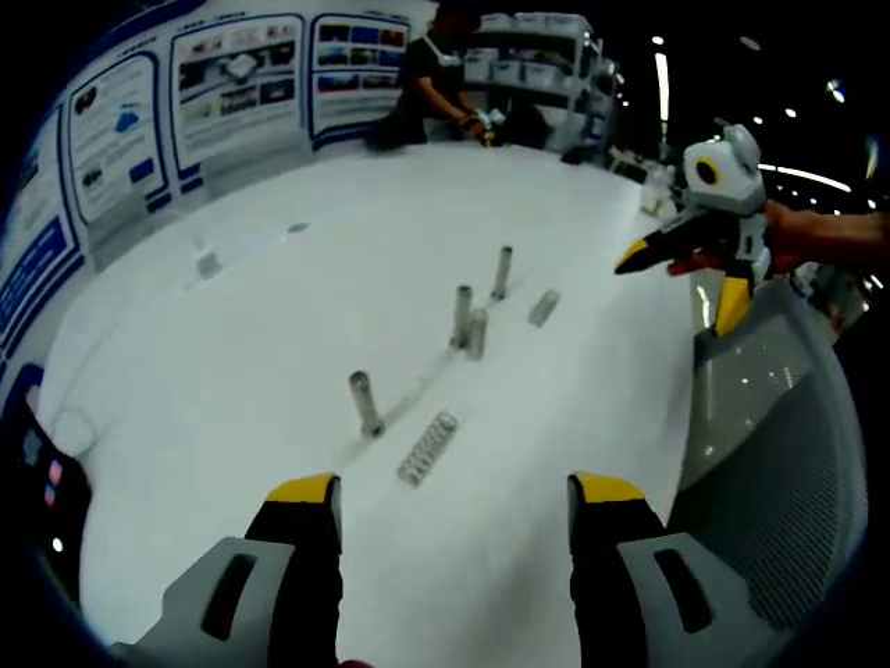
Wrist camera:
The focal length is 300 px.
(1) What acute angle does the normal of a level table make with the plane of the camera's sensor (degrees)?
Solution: 44
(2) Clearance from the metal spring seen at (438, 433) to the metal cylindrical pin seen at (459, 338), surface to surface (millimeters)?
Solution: 66
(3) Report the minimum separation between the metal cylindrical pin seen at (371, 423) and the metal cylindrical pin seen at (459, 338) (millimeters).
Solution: 93
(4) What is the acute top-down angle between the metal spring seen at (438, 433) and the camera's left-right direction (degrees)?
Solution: 59
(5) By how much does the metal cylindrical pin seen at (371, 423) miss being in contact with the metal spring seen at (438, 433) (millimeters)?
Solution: 24
